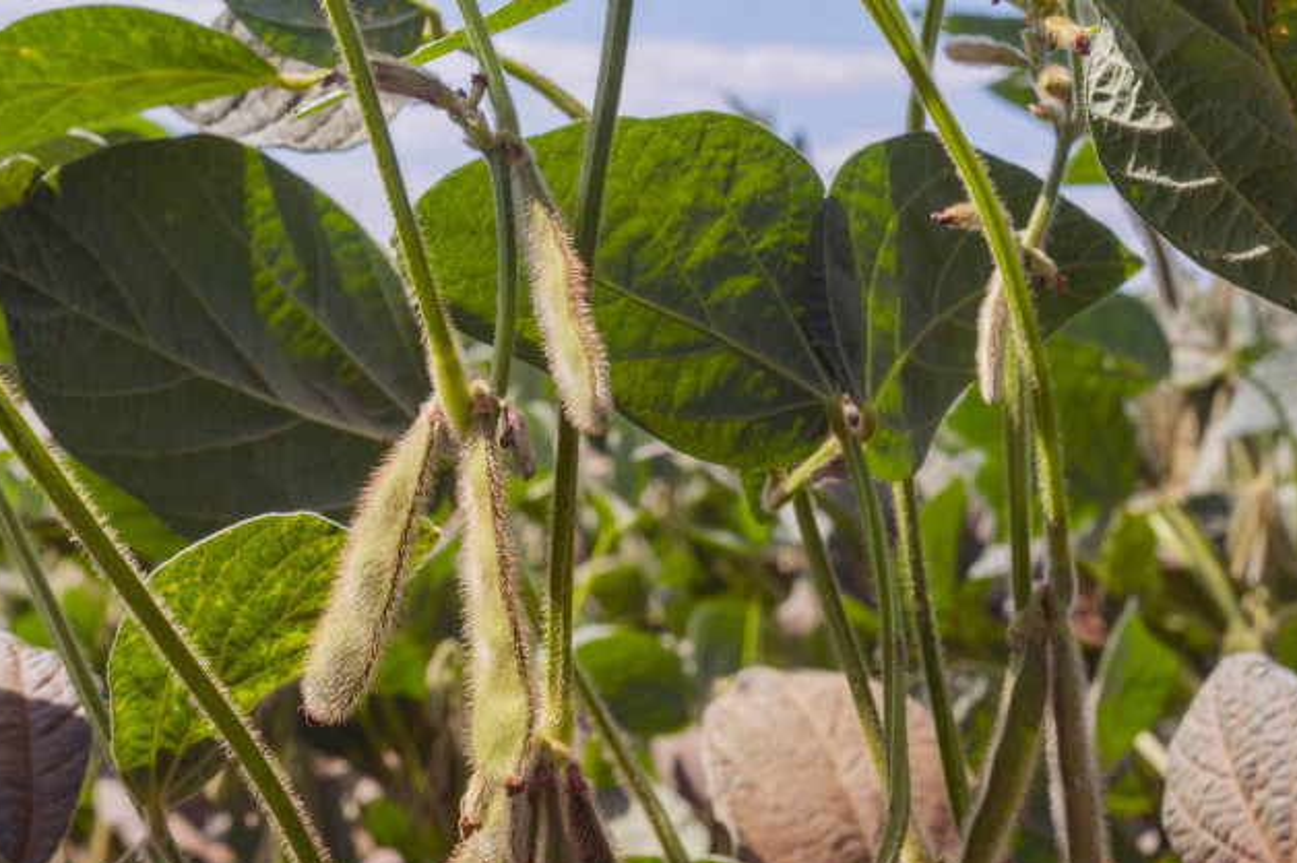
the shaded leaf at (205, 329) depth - 0.395 metres
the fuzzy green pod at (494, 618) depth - 0.271 metres
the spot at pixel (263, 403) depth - 0.399 metres
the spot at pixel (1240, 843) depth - 0.401 metres
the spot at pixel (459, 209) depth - 0.348 metres
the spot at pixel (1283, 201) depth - 0.341 metres
